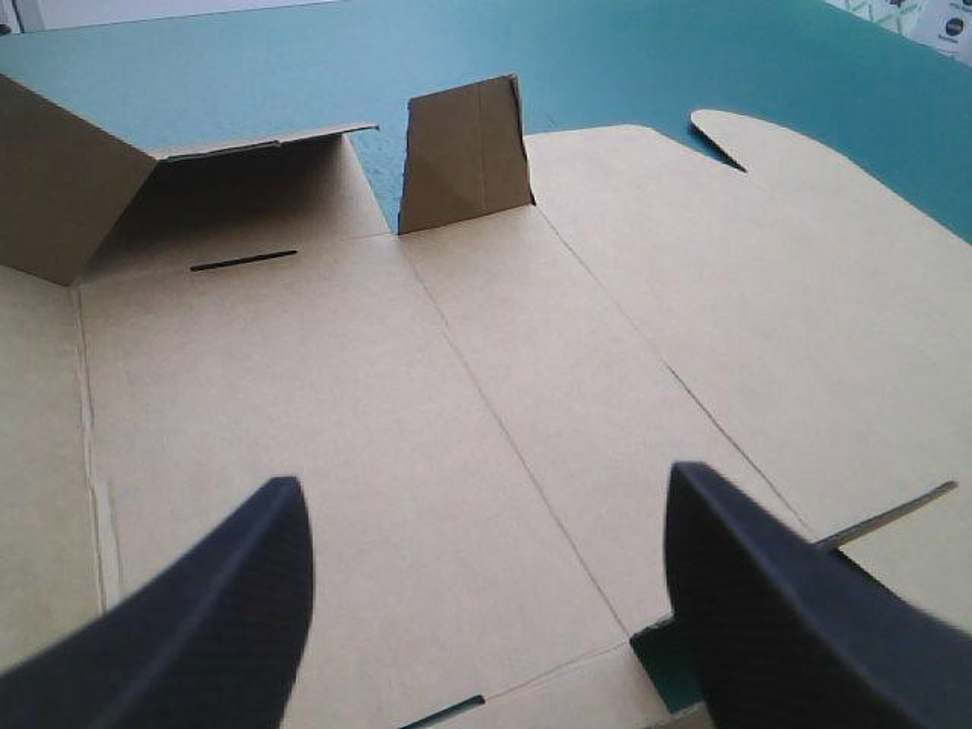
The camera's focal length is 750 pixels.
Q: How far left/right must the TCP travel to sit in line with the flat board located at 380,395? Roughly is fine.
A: left by 5 cm
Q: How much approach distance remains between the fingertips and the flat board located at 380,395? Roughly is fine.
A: ~24 cm
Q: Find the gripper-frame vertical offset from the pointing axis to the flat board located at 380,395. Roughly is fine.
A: down by 9 cm
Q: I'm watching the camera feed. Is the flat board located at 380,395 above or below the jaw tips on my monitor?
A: above
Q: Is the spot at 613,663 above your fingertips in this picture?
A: no
